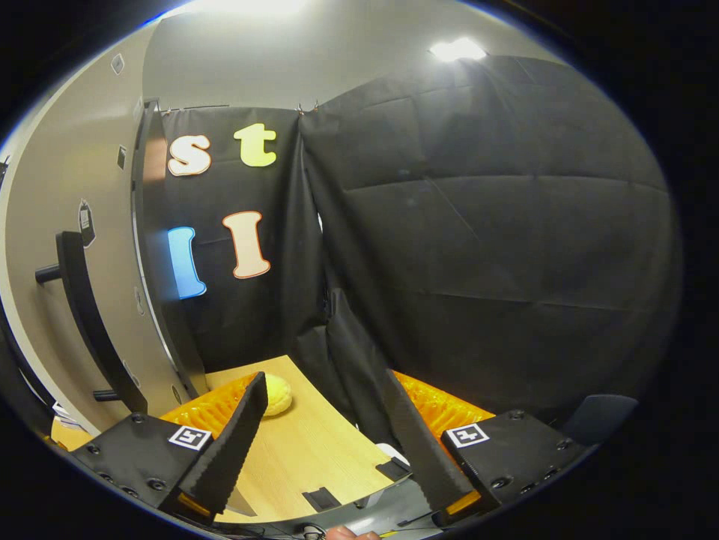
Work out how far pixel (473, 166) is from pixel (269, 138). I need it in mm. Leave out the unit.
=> 935
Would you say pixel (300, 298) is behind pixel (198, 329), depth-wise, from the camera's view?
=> Yes.
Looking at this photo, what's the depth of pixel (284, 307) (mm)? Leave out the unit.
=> 1059
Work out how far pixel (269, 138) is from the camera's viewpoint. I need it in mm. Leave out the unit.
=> 955
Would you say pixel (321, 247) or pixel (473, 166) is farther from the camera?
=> pixel (321, 247)
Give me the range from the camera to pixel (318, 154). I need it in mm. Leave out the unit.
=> 977
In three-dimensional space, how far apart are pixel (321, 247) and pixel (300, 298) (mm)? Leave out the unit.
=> 285
